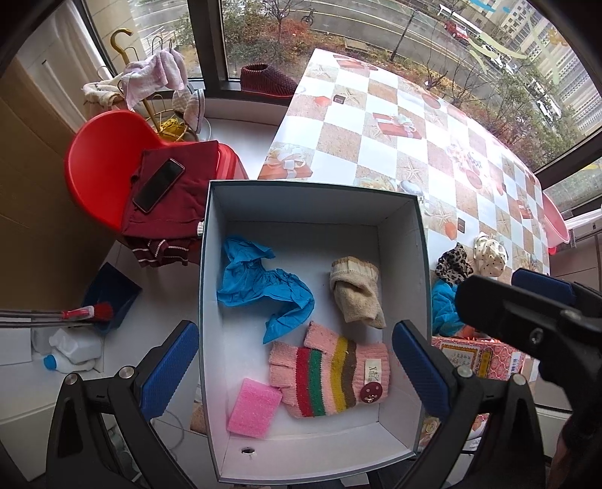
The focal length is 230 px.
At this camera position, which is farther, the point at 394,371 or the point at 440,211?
the point at 440,211

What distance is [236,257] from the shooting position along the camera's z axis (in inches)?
9.08

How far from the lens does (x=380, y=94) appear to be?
1.174ft

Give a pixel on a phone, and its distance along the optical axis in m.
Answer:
(158, 184), 0.523 m

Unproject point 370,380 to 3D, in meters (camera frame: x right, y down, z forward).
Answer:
(0.089, 0.145, 0.234)

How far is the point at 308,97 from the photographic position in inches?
13.27

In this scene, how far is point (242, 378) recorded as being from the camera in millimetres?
241

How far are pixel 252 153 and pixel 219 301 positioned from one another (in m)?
0.857

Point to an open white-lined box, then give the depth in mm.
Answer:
(218, 263), 238 mm

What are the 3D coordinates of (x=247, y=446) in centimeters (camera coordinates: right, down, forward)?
(-5.5, 22.1, 19.9)

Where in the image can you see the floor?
(135,342)

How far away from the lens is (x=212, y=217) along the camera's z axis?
19.7 cm

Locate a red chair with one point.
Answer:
(102, 158)

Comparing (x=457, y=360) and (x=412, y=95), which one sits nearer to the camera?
(x=457, y=360)

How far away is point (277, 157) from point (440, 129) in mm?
359

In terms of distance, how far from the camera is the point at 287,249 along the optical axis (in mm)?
281

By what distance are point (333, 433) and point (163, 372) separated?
0.880ft

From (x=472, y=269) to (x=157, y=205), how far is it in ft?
2.293

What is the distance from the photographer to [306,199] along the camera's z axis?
0.735 feet

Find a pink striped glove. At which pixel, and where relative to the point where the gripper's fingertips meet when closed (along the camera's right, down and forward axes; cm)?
[335,376], offset (4.6, 10.2, 10.5)

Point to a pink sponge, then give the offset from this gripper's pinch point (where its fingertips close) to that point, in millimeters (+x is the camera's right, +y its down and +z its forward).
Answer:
(254, 408), offset (-45, 136, 87)

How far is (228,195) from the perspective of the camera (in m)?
0.210
